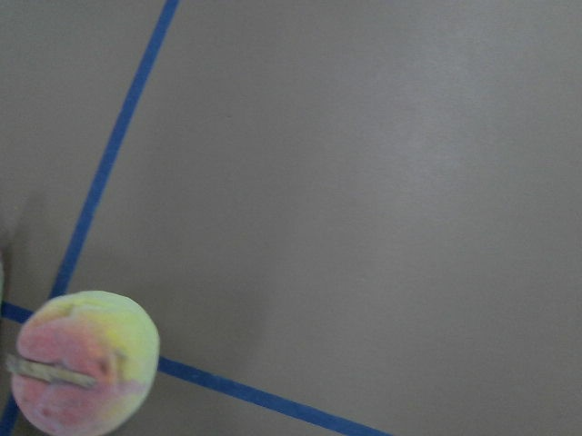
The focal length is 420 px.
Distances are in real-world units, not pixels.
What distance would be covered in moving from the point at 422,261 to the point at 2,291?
306 millimetres

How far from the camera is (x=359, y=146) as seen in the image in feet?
1.077

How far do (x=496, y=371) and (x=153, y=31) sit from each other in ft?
1.218

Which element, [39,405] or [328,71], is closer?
[39,405]

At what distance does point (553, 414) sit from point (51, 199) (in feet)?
1.303

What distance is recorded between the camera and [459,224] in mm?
320

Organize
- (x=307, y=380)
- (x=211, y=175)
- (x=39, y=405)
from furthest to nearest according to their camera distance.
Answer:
(x=211, y=175) → (x=307, y=380) → (x=39, y=405)

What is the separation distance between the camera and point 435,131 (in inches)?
13.12

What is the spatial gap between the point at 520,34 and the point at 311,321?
293 millimetres

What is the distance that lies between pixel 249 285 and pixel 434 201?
154 mm

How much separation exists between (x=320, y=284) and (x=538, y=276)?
0.165 m

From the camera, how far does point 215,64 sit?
0.336 meters

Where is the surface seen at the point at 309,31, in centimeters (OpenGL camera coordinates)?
(1.5, 15.2, -34.4)

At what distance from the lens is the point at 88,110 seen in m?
0.326

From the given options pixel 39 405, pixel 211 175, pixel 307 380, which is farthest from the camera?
pixel 211 175

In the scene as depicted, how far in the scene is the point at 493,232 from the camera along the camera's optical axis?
0.320m

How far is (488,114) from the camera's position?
338 mm

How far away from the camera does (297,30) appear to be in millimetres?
343

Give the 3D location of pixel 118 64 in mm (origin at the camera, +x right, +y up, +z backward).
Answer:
(-137, 121, -334)

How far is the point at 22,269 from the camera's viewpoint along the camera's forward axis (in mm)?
303

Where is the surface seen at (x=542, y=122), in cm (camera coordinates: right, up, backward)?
(20.3, 7.6, -33.8)

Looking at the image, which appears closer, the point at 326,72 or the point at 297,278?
the point at 297,278
